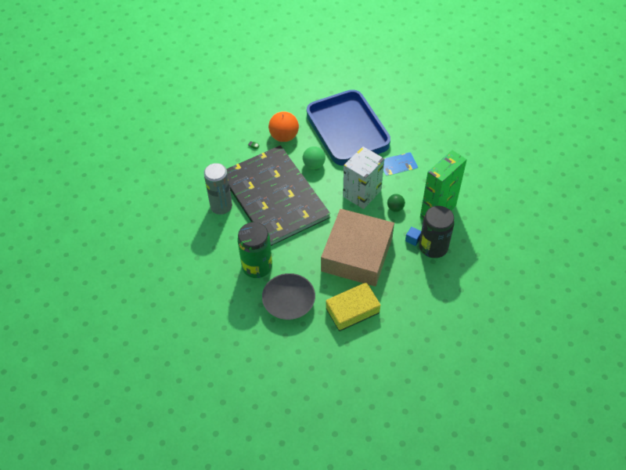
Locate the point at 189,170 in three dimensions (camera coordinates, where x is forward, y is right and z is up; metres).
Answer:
(1.939, -0.307, 0.161)

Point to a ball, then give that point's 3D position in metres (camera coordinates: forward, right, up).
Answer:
[396,203], at (1.826, 0.196, 0.074)

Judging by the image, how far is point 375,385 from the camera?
1.605m

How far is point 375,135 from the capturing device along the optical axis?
1.996 meters

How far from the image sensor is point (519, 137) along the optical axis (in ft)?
6.528

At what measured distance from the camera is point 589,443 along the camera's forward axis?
1.529m

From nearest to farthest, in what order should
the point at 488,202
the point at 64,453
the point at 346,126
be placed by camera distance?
the point at 64,453
the point at 488,202
the point at 346,126

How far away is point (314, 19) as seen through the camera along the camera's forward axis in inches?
88.98

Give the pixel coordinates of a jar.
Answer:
(437, 232)

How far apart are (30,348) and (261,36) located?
108.3 centimetres

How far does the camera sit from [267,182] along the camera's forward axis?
1.892 m

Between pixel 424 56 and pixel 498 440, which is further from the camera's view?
pixel 424 56

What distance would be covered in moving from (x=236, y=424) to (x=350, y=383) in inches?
9.69

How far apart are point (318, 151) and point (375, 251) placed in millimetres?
321

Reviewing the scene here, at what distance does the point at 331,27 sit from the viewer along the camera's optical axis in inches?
88.18

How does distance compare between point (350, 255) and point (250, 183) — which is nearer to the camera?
point (350, 255)

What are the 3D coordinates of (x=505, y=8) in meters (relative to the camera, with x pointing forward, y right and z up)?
(2.279, 0.565, 0.664)

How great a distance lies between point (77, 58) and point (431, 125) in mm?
1003

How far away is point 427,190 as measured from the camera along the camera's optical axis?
1.753 metres
